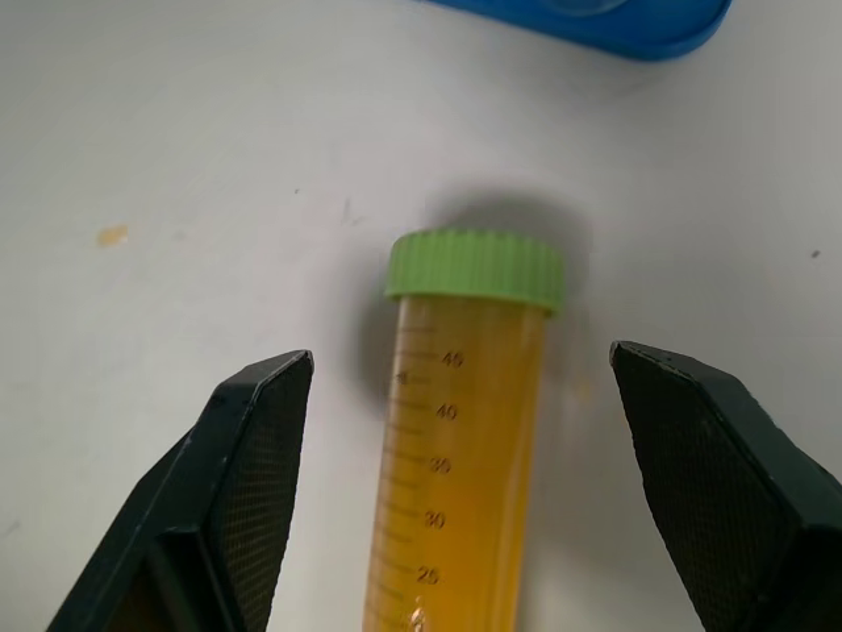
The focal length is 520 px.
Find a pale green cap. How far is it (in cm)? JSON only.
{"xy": [451, 262], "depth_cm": 10.1}
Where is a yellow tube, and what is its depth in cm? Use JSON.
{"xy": [457, 447], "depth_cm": 9.8}
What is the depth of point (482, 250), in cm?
10.0
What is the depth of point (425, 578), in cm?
9.7
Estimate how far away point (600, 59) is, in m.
0.13
